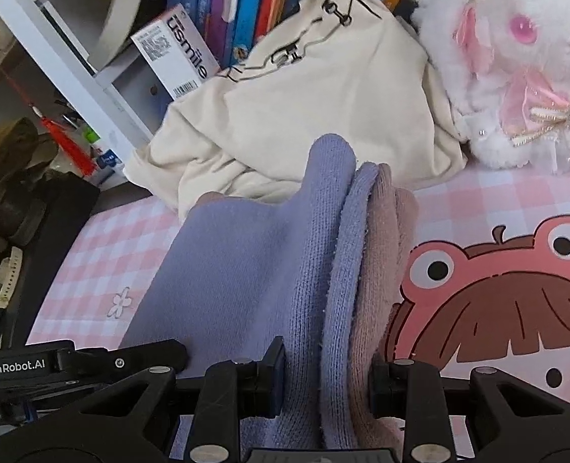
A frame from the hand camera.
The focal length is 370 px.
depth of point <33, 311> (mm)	454
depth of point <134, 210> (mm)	478
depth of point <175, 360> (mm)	161
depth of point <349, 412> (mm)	102
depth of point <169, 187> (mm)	376
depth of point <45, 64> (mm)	327
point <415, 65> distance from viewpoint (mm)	251
